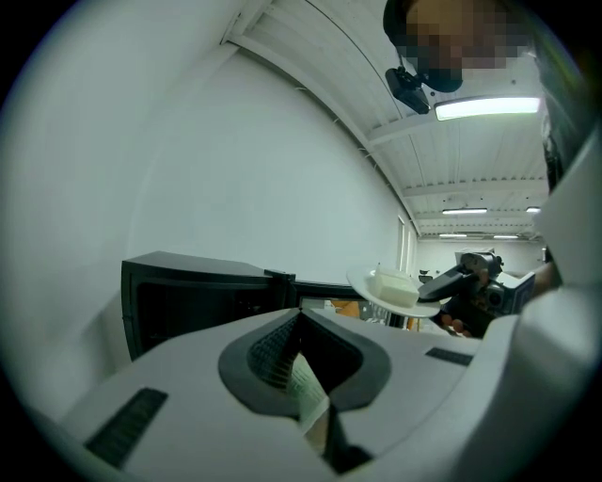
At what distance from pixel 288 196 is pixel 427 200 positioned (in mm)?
3946

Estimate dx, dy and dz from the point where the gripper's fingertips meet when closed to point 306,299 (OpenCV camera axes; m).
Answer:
(0.004, 0.100, 0.243)

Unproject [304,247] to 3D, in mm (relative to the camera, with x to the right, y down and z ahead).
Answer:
(22, 48, 1114)

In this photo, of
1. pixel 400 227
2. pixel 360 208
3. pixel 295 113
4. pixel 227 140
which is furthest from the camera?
pixel 400 227

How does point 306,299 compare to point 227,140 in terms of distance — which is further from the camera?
point 227,140

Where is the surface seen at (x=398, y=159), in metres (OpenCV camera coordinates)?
(1.638, -1.382, 1.938)

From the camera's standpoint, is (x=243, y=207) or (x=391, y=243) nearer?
(x=243, y=207)

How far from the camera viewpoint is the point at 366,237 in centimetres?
182.9

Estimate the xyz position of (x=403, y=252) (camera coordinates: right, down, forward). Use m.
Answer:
(2.724, 0.315, 3.336)

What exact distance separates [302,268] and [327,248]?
0.34 m

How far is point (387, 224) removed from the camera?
239.5 centimetres

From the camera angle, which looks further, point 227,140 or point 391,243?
point 391,243

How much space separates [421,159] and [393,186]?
0.79 meters

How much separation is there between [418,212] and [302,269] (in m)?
4.58

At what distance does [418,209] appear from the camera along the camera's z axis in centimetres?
350.9

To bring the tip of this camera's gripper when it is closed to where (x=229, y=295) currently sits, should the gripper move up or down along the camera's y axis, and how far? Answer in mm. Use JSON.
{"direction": "down", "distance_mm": 99}

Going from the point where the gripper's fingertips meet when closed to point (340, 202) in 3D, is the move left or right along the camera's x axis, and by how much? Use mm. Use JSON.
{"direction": "right", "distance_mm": 404}

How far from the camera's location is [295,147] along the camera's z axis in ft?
3.41

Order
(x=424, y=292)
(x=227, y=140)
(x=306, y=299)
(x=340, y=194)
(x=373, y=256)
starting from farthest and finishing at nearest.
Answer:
(x=373, y=256) → (x=340, y=194) → (x=227, y=140) → (x=306, y=299) → (x=424, y=292)

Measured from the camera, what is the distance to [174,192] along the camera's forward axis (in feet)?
1.79

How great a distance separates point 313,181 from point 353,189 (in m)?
0.68

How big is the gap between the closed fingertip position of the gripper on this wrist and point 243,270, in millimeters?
340

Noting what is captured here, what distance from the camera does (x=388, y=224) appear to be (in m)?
2.43

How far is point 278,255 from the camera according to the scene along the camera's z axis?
0.97 metres

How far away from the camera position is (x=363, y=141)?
1572 mm

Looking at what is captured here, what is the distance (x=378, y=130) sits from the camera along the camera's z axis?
4.740 ft

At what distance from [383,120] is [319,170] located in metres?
1.24
